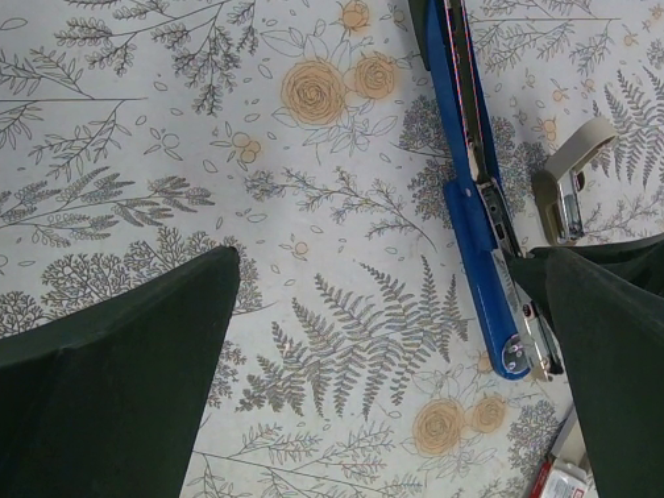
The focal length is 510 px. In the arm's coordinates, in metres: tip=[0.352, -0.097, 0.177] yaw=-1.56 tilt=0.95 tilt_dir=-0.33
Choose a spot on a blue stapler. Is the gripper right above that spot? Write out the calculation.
Blue stapler: at (518, 335)
Going straight down, the gripper lands at: (272, 220)
Error right in the picture: about 0.162 m
Error up in the picture: about -0.080 m
Picture right, in the arm's axes = (cos(yaw), sin(yaw)) = (cos(-1.56), sin(-1.56)) = (0.011, -1.000)
Picture up, in the arm's axes = (-sin(yaw), cos(yaw)) = (1.000, 0.011)
Move = error right * picture right + error up * picture up = 0.162 * (0.011, -1.000) + (-0.080) * (1.000, 0.011) = (-0.078, -0.163) m
New position = tip + move = (0.352, -0.097) + (-0.078, -0.163) = (0.274, -0.260) m
Length of the move = sqrt((-0.078)^2 + (-0.163)^2) = 0.181 m
Lined up (within 0.02 m)? 0.181 >= 0.02, so no
